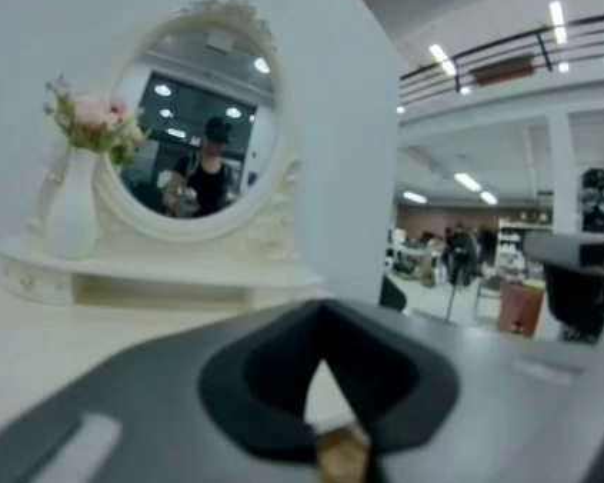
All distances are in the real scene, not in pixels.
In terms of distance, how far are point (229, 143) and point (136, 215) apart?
0.309m

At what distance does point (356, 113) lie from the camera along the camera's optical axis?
2.496ft

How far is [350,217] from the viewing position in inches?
32.38

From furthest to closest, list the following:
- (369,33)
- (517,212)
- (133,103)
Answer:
(517,212)
(369,33)
(133,103)

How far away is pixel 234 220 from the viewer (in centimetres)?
54.7

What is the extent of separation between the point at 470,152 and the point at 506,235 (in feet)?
10.857

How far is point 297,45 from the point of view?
1.834 feet

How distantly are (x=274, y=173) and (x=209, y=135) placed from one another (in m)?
0.218

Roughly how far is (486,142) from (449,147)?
2.170 feet

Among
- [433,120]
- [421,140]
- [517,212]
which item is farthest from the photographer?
[517,212]

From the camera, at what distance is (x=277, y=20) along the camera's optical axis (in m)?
0.498

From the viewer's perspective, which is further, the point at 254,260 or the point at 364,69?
the point at 364,69

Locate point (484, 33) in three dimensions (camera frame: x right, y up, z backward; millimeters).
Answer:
(3841, 4123, -2221)

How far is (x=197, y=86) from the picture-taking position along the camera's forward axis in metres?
0.474

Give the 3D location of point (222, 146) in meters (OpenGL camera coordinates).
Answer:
(-0.231, 0.260, -0.551)

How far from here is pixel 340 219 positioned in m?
0.793

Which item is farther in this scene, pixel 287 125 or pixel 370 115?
pixel 370 115

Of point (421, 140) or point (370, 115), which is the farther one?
point (421, 140)

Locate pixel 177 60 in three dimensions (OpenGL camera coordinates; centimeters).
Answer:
(-36.1, 47.6, -42.0)

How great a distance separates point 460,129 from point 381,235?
265.7 cm

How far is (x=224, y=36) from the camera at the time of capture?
44.2 centimetres

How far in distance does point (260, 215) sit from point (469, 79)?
379.6 cm

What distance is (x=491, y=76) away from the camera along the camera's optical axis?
69.62 inches
